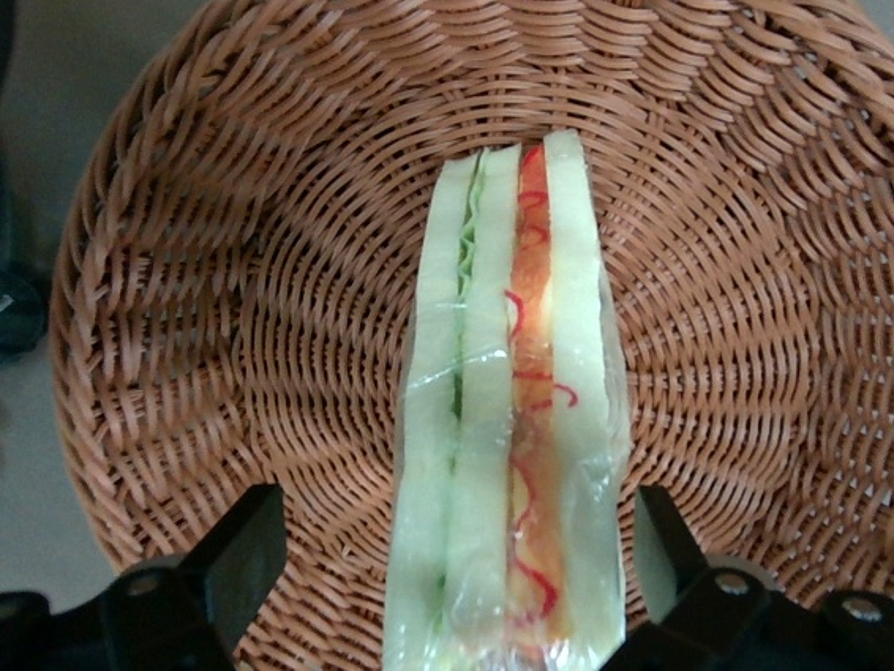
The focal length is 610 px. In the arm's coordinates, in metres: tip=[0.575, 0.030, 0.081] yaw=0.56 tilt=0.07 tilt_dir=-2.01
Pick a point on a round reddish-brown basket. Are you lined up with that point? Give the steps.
Round reddish-brown basket: pixel (801, 221)
Where the gripper would land: (464, 496)
Gap right in the picture ≈ 0.106 m
Gap up in the picture ≈ 0.068 m
Picture right, in the arm's axes = (cos(yaw), sin(yaw)) = (cos(0.56), sin(0.56)) = (0.847, 0.531)
Picture up, in the arm's axes = (-sin(yaw), cos(yaw)) = (-0.531, 0.847)
Move = gap right × picture right + gap up × picture up = 0.106 × (0.847, 0.531) + 0.068 × (-0.531, 0.847) = (0.054, 0.114) m
Target = tip + move = (0.575, 0.030) + (0.054, 0.114) = (0.629, 0.144) m
Length of the move = √(0.054² + 0.114²) = 0.126 m
Lined up (within 0.02 m)? 0.126 ≥ 0.02, so no
